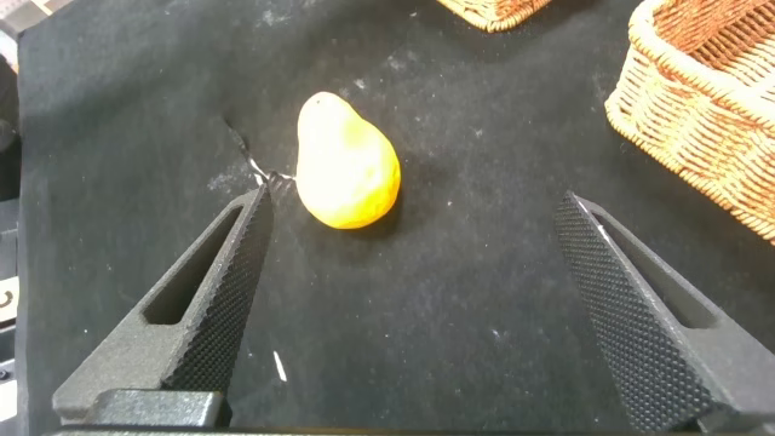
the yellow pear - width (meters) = 0.064
